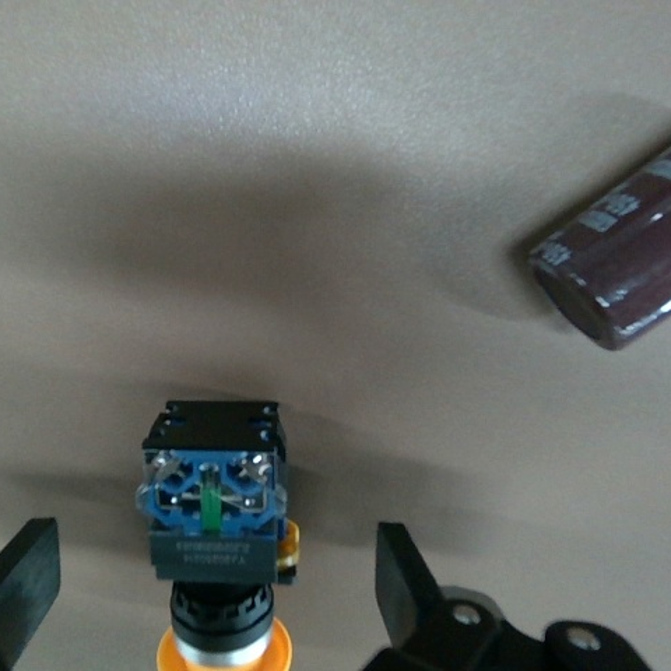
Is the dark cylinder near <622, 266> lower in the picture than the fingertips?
No.
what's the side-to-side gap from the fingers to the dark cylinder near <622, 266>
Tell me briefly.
Approximately 8.7 centimeters to the right.
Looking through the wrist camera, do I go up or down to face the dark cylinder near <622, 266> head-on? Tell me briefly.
That's a move up.
